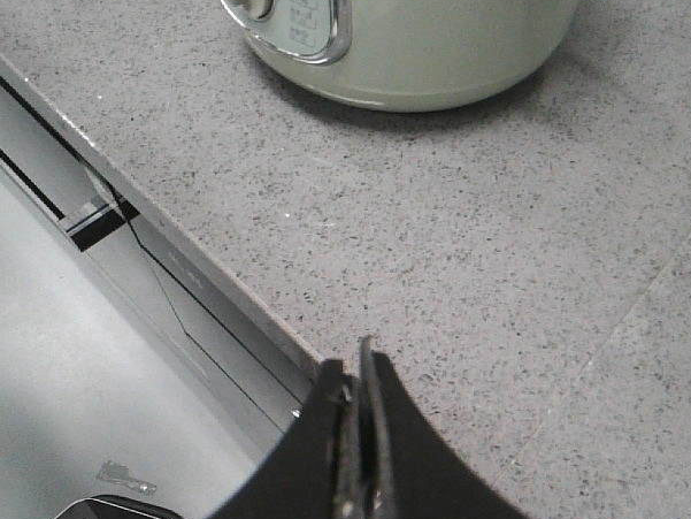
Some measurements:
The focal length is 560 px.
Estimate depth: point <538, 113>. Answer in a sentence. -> From where the picture was taken, point <538, 113> is about 0.386 m away.
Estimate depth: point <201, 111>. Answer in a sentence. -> From where the picture was taken, point <201, 111> is about 0.379 m away.
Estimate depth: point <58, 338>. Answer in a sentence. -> From where the picture was taken, point <58, 338> is about 1.227 m away.
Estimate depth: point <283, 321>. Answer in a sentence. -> From where the picture was taken, point <283, 321> is about 0.299 m away.
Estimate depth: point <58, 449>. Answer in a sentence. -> From where the picture was taken, point <58, 449> is about 1.107 m away.
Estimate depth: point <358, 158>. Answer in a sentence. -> From where the picture was taken, point <358, 158> is about 0.360 m away.
